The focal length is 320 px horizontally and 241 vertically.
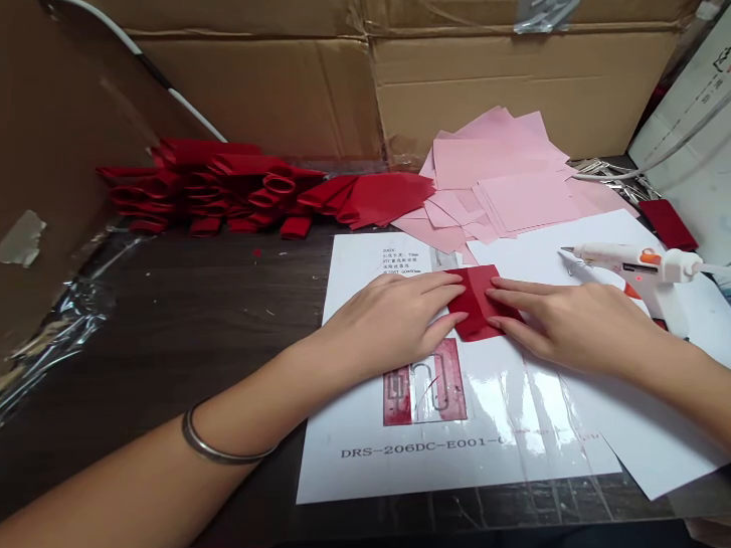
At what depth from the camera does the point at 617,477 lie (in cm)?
17.9

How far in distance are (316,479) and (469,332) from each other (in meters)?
0.169

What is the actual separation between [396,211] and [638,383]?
0.997 feet

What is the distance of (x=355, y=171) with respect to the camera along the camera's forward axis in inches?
16.70

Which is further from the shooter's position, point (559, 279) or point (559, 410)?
point (559, 279)

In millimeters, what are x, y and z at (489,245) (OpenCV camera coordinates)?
(134, -41, 328)

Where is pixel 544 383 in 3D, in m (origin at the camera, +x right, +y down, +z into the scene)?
(0.139, 0.114, 0.226)

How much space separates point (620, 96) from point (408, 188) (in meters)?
0.316

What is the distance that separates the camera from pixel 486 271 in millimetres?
307

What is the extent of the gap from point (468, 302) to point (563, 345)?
0.103 m

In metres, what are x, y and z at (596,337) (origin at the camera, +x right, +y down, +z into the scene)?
(0.151, 0.056, 0.184)

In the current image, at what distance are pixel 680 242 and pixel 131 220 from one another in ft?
1.976

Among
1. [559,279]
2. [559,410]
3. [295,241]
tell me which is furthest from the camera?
[295,241]

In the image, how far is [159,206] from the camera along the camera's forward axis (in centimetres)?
39.6

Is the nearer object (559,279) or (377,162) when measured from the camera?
(559,279)

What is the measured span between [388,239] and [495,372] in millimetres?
210

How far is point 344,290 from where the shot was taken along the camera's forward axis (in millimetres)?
323

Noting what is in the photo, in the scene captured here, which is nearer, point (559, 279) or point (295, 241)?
point (559, 279)

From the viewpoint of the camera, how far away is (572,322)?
19.3cm

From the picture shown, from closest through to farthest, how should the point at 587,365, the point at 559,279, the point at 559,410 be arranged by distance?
1. the point at 587,365
2. the point at 559,410
3. the point at 559,279

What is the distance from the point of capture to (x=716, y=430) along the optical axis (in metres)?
0.148

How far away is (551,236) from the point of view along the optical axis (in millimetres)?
317

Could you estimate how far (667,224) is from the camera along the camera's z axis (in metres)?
0.299
